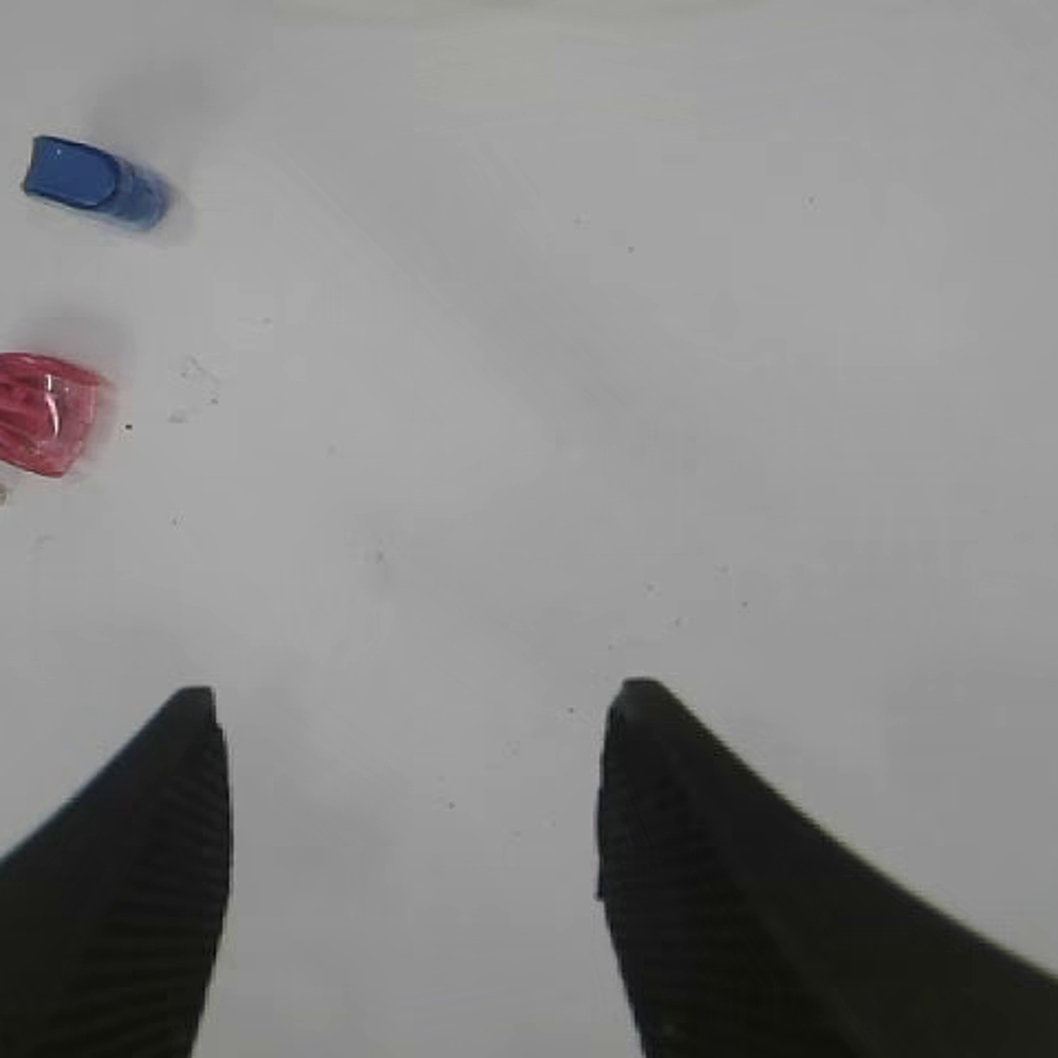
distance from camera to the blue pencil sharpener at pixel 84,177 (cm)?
The depth is 32.5cm.
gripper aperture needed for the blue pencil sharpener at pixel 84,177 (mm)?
About 18mm, judging by the image.
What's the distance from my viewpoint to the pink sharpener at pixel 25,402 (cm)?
That's 35.3cm.
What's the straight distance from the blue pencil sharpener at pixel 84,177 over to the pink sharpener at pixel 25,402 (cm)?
Close to 7.6cm.
